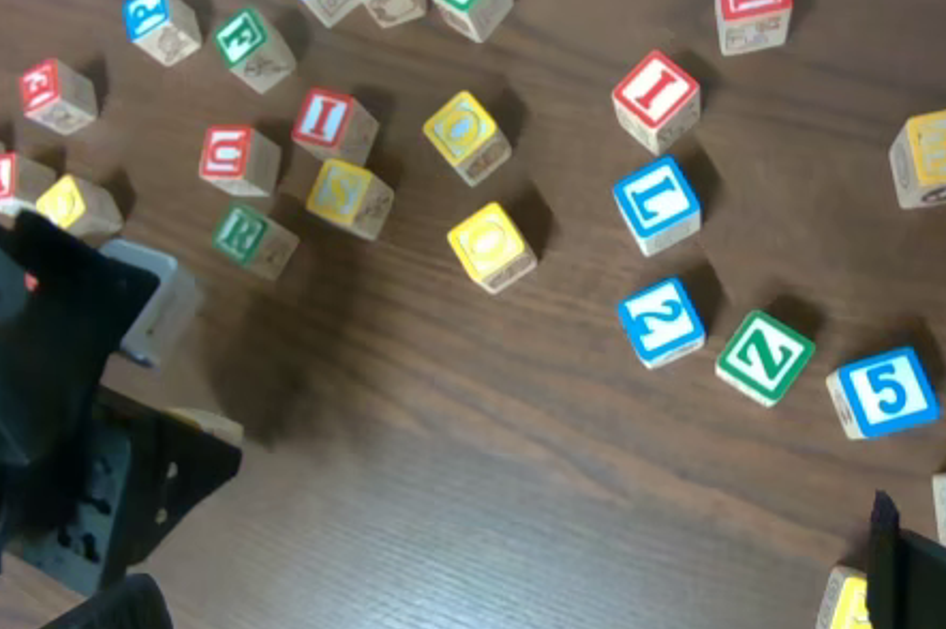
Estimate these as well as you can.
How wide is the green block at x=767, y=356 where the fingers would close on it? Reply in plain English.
From the image, the width of the green block at x=767, y=356 is estimated at 0.030 meters.
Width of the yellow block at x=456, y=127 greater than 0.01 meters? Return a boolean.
True
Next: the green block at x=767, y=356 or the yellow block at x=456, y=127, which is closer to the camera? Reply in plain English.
Checking the green block at x=767, y=356 against the yellow block at x=456, y=127, the one with less depth is the green block.
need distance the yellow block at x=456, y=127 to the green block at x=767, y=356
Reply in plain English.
The vector from the yellow block at x=456, y=127 to the green block at x=767, y=356 has a length of 0.184 meters.
